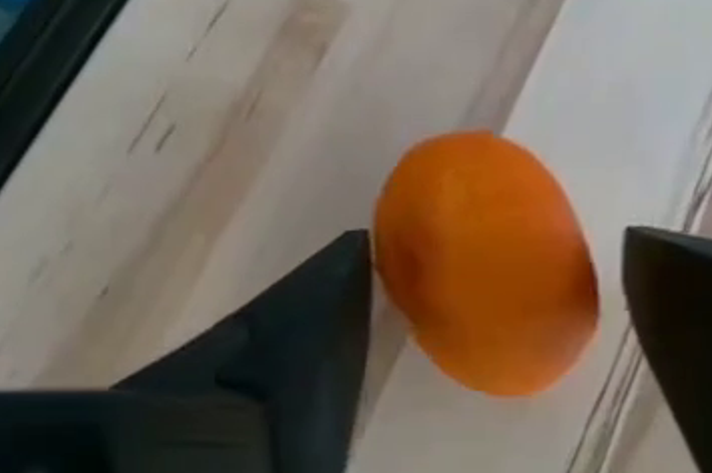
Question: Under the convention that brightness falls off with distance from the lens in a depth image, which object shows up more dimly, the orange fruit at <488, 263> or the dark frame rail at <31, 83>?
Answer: the dark frame rail

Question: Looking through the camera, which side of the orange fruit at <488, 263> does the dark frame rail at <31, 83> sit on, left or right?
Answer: left

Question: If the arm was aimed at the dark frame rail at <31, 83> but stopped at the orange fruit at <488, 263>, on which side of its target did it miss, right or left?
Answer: right

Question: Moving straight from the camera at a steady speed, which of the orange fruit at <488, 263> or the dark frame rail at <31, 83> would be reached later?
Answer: the dark frame rail

